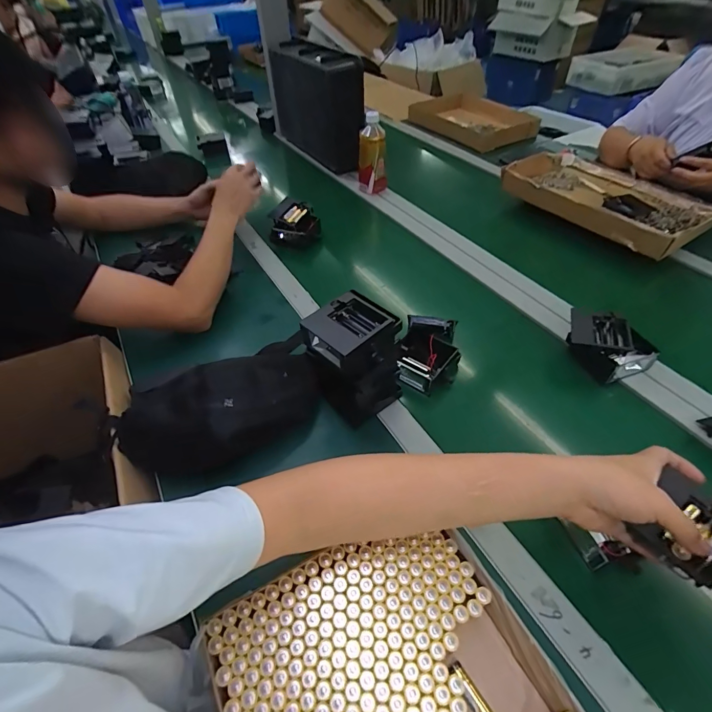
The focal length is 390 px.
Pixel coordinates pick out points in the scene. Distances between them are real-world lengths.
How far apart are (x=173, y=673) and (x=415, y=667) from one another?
0.198 m

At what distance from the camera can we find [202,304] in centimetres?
67.7

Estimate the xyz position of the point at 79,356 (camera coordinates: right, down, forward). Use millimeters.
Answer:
(-457, 0, 640)

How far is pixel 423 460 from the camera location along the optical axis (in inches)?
14.43

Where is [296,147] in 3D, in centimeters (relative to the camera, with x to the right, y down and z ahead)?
(-20.7, -73.2, 135.8)

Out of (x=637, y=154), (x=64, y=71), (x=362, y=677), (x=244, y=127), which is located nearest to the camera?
(x=362, y=677)

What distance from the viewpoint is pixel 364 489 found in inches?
13.50

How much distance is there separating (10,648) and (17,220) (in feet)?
2.366

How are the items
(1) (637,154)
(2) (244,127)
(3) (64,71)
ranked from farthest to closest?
(2) (244,127) → (1) (637,154) → (3) (64,71)

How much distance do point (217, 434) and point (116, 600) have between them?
0.896 feet

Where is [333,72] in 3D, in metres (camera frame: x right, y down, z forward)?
(-0.059, -0.733, 1.002)

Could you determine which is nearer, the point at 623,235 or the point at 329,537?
the point at 329,537

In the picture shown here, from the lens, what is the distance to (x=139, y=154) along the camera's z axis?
3.980 ft

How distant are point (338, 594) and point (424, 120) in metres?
1.570

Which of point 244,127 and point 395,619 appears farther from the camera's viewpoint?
point 244,127

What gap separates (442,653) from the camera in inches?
13.20

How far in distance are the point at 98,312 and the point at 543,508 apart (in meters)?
0.708

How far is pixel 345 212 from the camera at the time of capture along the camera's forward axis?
44.85 inches

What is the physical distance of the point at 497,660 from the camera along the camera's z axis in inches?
14.30

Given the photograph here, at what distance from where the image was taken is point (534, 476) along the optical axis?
1.119ft

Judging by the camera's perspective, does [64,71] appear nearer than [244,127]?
Yes

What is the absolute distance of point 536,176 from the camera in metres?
1.015

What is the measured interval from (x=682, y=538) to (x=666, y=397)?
396 millimetres
